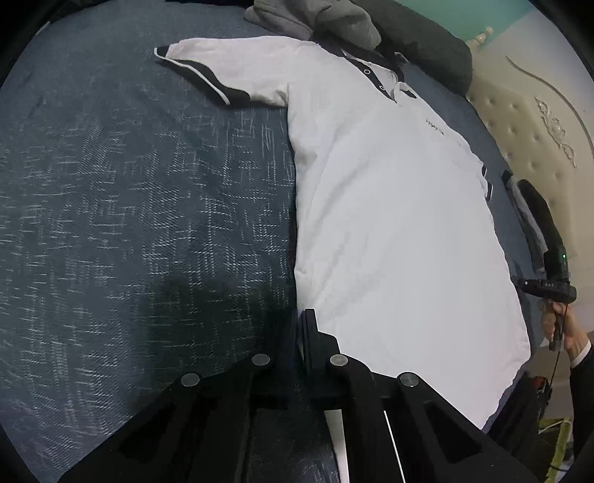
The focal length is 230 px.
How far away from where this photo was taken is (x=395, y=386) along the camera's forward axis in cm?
7.4

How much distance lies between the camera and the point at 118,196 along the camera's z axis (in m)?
0.114

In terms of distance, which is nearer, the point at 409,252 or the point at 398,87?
the point at 409,252

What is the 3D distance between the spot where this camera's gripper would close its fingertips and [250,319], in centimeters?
2.9

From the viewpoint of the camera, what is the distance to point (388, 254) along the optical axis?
18.6 cm

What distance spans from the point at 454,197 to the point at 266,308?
33.6 centimetres

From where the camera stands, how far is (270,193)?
171 mm

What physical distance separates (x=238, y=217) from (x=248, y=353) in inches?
3.52

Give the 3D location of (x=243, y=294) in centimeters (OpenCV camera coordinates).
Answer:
(-3.3, 2.6, 13.6)

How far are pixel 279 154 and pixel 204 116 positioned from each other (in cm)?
7.5

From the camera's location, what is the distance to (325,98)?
22.7 cm

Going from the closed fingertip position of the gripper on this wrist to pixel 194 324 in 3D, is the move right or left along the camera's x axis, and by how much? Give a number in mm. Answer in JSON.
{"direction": "left", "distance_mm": 59}

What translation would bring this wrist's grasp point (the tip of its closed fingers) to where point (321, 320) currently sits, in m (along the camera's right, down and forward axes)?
(0.015, 0.010, 0.012)

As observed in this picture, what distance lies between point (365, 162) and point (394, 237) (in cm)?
8.3

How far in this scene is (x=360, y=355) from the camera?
5.68 inches

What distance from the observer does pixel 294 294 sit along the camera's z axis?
15.0 centimetres

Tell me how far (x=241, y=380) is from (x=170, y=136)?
0.555ft

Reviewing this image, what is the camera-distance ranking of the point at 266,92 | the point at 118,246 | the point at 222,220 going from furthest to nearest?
the point at 266,92
the point at 222,220
the point at 118,246

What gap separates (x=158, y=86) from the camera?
145mm

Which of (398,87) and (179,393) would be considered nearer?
(179,393)

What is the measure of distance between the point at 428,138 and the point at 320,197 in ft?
1.055

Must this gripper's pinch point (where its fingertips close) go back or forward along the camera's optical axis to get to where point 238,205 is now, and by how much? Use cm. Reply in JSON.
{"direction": "forward", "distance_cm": 2.6}

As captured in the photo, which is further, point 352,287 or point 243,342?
point 352,287

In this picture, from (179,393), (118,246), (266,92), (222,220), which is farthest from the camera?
(266,92)

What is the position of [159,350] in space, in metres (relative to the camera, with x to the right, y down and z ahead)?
(-0.078, 0.055, 0.102)

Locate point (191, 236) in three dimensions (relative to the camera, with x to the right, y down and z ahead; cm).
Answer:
(-6.6, -0.9, 13.0)

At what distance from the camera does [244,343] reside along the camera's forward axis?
0.416ft
